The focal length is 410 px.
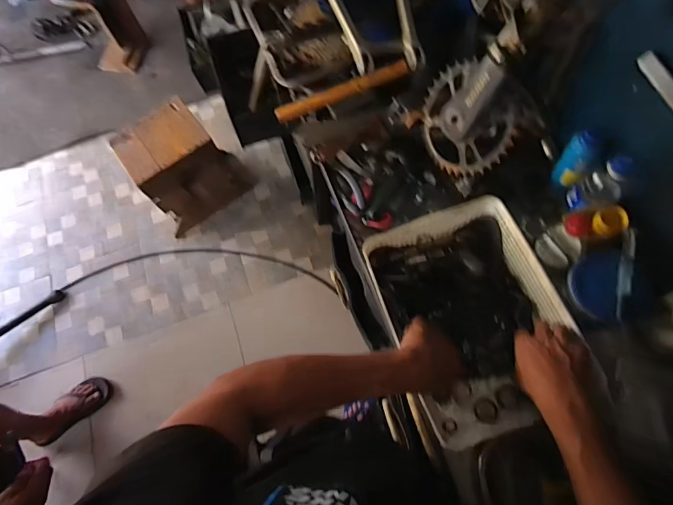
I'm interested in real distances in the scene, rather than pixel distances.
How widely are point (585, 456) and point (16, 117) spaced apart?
8.621 ft

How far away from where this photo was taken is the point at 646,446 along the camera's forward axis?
0.595 metres

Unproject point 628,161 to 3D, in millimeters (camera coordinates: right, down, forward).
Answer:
(412, -129, 574)

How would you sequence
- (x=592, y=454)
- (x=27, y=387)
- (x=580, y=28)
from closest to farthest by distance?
1. (x=592, y=454)
2. (x=580, y=28)
3. (x=27, y=387)

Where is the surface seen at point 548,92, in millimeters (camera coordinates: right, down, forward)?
(373, -282, 715)

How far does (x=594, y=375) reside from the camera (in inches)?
20.68

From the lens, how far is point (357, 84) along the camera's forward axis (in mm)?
803

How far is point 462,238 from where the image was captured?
2.296 ft

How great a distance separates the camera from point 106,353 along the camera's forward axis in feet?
5.154

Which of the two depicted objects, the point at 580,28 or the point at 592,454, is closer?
the point at 592,454

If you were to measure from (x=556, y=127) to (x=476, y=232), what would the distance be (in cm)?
24.7

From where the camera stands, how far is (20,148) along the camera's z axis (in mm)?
2008

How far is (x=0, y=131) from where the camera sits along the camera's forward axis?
2.022 metres

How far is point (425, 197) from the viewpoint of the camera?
77.7 cm

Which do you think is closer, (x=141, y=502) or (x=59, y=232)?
(x=141, y=502)

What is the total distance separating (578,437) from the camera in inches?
18.04

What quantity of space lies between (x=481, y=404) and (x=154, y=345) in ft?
4.424

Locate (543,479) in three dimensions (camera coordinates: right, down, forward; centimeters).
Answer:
(29.4, 32.2, 57.8)

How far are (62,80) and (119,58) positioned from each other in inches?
12.97

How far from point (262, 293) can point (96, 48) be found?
1692mm

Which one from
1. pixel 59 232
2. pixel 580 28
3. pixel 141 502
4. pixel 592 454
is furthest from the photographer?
pixel 59 232

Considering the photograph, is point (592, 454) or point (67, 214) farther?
point (67, 214)

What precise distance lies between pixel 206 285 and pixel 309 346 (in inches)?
19.22
